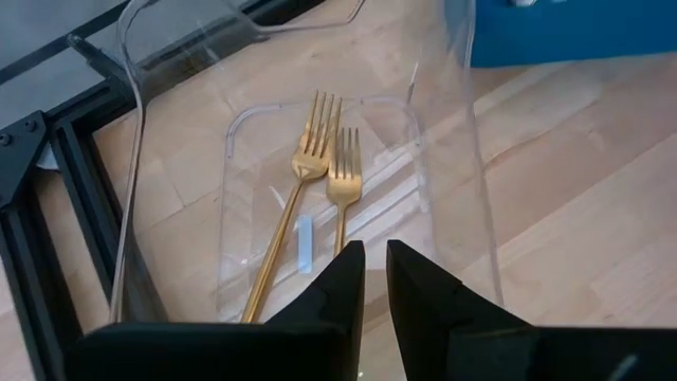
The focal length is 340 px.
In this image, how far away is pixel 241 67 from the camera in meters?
0.28

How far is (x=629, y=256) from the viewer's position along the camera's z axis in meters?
0.22

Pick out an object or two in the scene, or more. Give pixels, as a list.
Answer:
- clear bin [464, 159]

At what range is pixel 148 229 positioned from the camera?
0.25 meters

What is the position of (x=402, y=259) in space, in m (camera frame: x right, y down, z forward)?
(0.016, 0.017, 0.088)

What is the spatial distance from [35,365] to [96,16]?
0.28 m

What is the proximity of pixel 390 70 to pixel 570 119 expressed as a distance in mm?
134

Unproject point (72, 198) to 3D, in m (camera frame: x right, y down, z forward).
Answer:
(-0.189, 0.003, 0.238)

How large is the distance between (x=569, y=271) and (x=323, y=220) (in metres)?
0.16

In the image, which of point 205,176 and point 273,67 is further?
point 273,67

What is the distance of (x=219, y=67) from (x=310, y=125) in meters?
0.10

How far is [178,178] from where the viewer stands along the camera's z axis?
25.5cm

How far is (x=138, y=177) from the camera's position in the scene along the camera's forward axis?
0.847ft

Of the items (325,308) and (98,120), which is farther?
(98,120)

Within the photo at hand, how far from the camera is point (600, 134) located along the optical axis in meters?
0.24

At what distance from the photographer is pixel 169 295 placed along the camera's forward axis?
0.23 metres

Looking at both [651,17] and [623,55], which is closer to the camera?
[651,17]

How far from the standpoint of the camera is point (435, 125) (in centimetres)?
25.0
